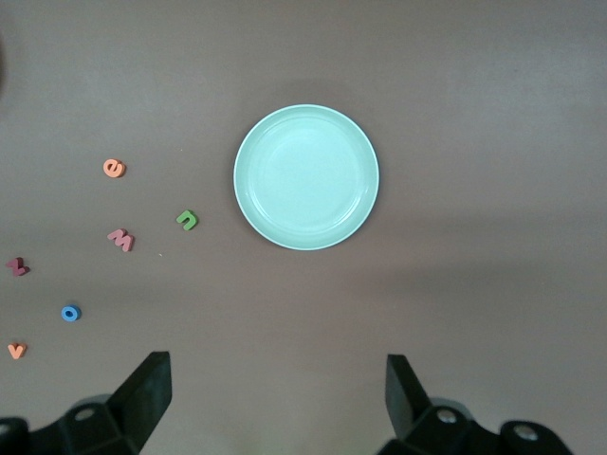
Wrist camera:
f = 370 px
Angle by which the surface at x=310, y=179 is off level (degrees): 0°
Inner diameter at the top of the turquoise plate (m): 0.188 metres
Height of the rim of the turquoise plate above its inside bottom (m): 0.019 metres
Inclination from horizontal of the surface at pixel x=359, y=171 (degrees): 27°
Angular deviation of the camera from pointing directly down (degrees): 13°
